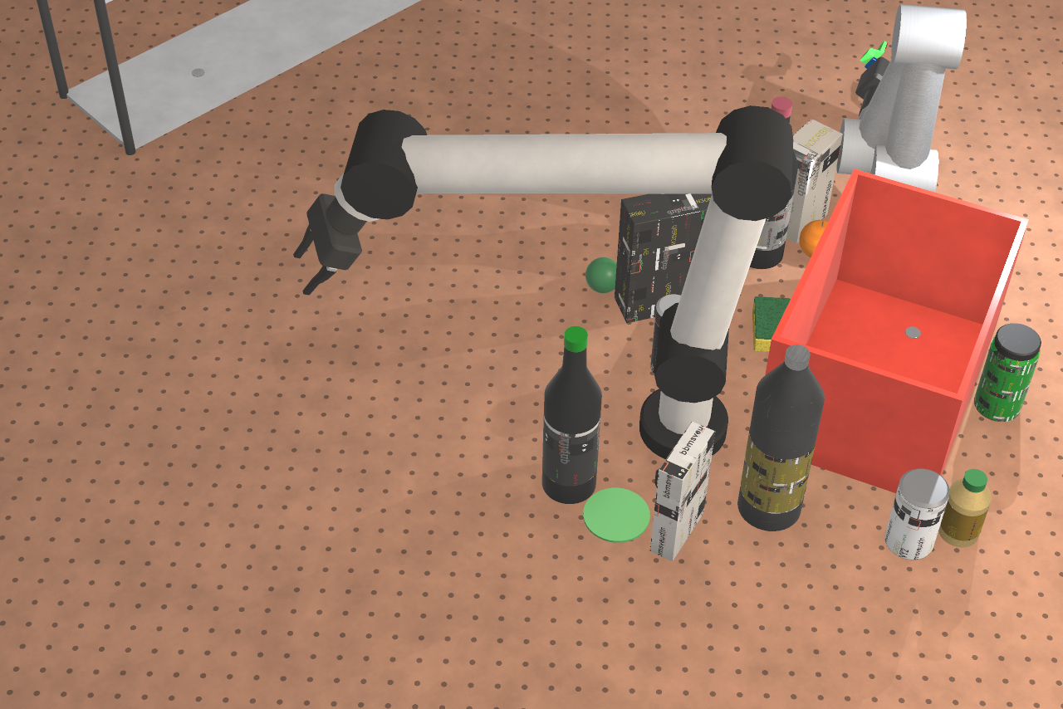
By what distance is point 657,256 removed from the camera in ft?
8.226

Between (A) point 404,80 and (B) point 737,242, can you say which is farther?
(A) point 404,80

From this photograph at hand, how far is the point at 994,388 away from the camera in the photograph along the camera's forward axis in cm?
242.2

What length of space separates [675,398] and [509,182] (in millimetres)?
413

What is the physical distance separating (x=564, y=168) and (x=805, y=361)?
0.385 metres

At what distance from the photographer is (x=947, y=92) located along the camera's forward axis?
298.6 centimetres

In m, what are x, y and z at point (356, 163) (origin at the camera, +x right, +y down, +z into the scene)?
(-0.217, -0.236, 2.114)

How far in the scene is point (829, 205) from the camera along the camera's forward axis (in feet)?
9.128

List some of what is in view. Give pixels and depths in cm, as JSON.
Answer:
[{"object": "jar", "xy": [1007, 372], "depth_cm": 238.8}, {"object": "box", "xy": [655, 249], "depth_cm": 249.5}]

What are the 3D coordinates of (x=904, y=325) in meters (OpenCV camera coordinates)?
(0.568, -0.044, 2.595)

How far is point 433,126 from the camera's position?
9.530 feet

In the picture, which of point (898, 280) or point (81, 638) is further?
point (898, 280)

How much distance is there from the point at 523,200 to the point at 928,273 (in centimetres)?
65.9

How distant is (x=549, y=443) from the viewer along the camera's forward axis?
228.5cm

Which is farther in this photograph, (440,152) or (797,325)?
(797,325)

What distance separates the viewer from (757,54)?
10.017ft

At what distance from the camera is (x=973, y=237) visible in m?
2.492

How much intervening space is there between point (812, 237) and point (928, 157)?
213mm
